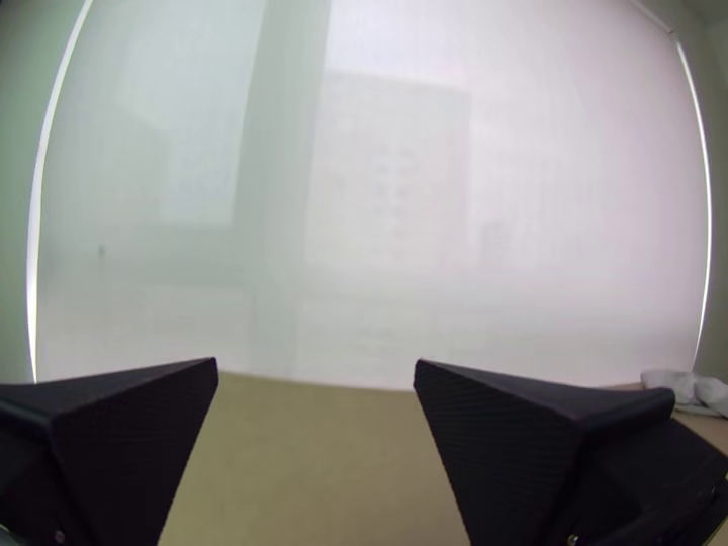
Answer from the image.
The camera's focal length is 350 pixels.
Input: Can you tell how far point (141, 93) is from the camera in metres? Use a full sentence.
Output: Relative to the camera, point (141, 93) sits at a depth of 0.50 m.
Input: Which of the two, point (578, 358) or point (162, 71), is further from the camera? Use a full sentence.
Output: From the camera's viewpoint, the farther of point (578, 358) and point (162, 71) is point (578, 358).
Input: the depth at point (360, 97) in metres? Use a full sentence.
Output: The camera is separated from point (360, 97) by 0.56 m.
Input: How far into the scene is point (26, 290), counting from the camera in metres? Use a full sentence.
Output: In this image, the depth of point (26, 290) is roughly 0.49 m.
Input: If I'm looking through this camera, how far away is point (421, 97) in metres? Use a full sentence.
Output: The scene depth at point (421, 97) is 0.57 m.
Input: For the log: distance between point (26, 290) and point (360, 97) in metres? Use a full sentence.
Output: The actual distance between point (26, 290) and point (360, 97) is close to 0.80 m.
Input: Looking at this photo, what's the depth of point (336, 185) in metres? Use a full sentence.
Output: The camera's distance to point (336, 185) comes out to 0.57 m.
